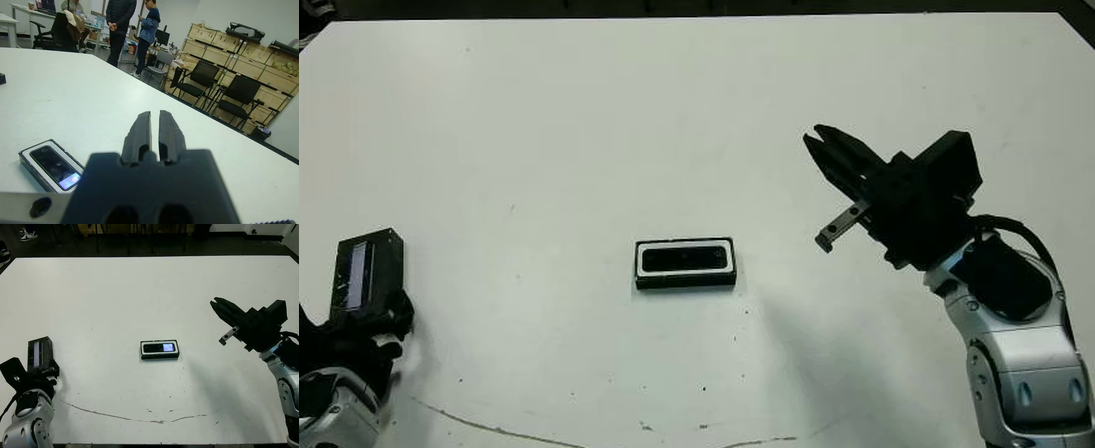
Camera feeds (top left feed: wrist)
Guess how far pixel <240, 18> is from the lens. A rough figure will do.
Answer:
247 centimeters.
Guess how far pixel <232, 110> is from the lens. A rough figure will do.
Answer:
200 centimeters.
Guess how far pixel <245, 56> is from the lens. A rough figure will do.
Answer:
229 centimeters.
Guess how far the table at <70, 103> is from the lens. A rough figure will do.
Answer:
37 centimeters.
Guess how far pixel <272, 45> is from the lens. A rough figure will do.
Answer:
204 centimeters.
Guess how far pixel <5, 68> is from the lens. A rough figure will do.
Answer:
41 centimeters.
